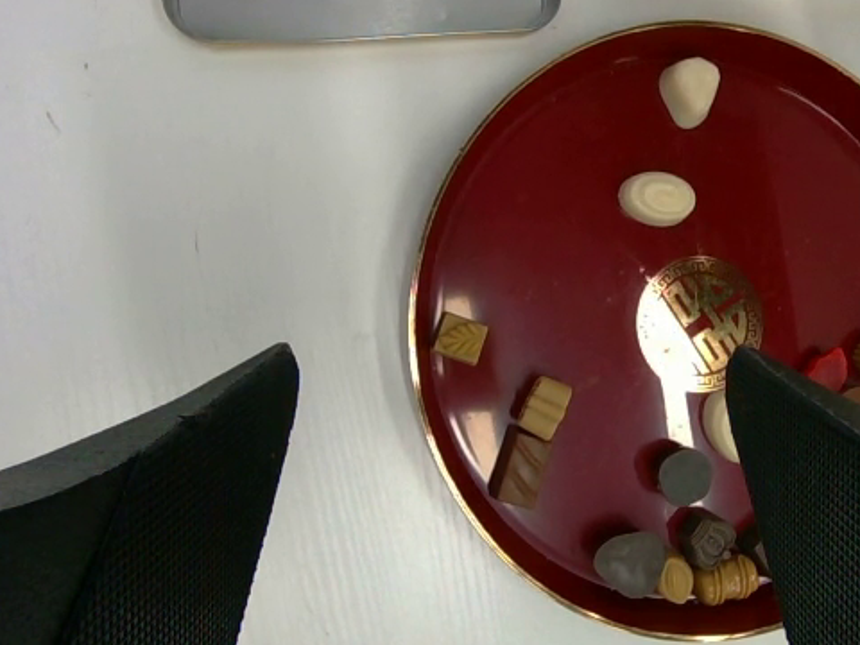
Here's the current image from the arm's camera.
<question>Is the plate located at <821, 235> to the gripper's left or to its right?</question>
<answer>Hmm, right.</answer>
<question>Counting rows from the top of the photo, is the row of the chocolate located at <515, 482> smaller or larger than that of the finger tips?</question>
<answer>The row number is larger for the chocolate located at <515, 482>.</answer>
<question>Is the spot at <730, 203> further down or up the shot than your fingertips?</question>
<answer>The spot at <730, 203> is further up in the shot.</answer>
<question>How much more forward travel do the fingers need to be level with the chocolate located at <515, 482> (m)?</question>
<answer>0.053 m from the fingertips.</answer>
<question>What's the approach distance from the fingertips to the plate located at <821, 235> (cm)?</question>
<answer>17.9 cm forward.</answer>
